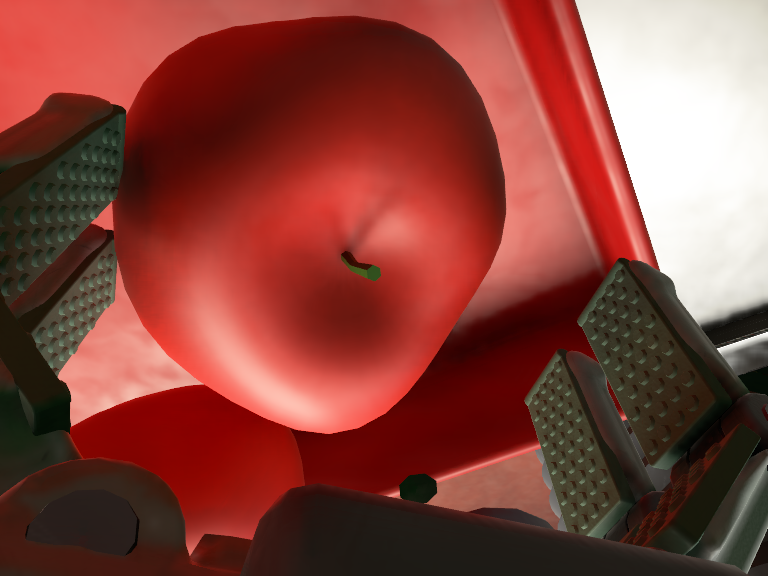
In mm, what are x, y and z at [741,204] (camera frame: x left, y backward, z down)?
(-178, -278, -42)

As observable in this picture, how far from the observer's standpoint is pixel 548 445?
0.14m

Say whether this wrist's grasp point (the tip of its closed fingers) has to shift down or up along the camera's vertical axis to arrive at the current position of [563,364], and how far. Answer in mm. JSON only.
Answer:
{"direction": "down", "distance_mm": 22}

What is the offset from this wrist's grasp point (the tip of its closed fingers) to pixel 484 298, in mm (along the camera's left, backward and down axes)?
(-60, -165, 8)

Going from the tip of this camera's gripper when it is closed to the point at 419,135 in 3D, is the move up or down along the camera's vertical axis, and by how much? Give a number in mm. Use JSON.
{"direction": "up", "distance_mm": 28}

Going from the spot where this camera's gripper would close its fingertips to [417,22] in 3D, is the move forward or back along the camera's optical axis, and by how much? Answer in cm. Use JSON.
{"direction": "forward", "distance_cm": 8.7}

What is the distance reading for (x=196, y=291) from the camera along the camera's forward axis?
10.9 centimetres

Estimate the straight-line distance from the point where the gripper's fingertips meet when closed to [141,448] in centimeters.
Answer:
10.4

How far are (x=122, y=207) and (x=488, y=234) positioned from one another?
7.8 centimetres

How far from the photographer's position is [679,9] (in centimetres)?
22.8

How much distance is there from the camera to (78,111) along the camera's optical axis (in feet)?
0.33

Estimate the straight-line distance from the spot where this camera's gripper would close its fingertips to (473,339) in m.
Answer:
0.19

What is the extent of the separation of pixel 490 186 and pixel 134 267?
0.251 feet

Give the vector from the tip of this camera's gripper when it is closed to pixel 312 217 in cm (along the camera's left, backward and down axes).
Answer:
(0.9, 2.3, -1.2)

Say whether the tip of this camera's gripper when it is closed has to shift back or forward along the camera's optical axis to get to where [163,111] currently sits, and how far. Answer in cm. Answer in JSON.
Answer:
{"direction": "back", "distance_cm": 2.3}

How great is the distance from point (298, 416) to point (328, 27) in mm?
84

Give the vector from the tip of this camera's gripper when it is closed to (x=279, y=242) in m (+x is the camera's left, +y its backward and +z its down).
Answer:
(0.015, 0.025, -0.007)

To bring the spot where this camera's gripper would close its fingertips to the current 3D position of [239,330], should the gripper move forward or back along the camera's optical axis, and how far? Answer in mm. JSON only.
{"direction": "back", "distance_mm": 22}

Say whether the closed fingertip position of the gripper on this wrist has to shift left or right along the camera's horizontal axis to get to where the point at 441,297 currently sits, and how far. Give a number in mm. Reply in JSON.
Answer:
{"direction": "right", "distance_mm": 19}

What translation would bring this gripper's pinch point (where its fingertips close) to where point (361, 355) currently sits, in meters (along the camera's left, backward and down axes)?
(-0.001, 0.011, 0.018)
